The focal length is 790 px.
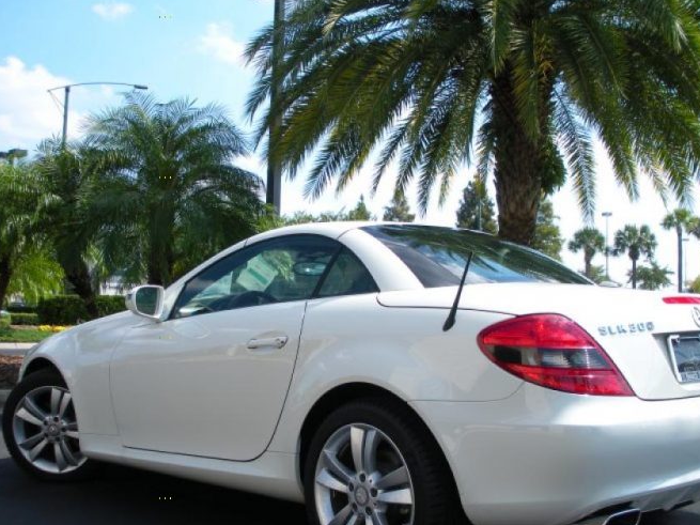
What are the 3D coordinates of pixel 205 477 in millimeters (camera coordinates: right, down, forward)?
(-688, 1025, 3781)

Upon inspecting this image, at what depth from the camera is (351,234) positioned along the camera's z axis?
12.1ft

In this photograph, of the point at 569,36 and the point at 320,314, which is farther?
the point at 569,36

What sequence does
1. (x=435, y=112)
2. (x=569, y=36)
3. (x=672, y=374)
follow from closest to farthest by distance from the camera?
1. (x=672, y=374)
2. (x=569, y=36)
3. (x=435, y=112)

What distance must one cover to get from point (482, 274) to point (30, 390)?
3.01 metres

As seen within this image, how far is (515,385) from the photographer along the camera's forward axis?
9.05 feet

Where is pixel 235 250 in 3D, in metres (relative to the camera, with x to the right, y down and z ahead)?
(-0.61, -0.06, 4.23)

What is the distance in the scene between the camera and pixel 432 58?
9.08 m

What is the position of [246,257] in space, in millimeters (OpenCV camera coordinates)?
(-542, -27, 4172)

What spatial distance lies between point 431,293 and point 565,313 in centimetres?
56

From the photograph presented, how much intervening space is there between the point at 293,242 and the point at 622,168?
6.52 m

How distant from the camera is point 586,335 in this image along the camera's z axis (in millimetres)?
2818

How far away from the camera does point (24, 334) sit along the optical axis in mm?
23696

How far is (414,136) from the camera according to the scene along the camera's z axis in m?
9.89

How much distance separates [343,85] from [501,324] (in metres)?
6.71

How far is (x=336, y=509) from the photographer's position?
10.6 feet

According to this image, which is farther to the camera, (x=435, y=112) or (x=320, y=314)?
(x=435, y=112)

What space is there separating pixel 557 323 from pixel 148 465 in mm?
2355

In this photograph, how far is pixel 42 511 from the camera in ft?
14.1

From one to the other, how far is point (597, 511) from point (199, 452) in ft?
6.36

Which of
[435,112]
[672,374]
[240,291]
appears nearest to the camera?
[672,374]

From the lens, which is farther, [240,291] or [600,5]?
[600,5]

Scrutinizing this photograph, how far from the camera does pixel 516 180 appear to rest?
9623mm
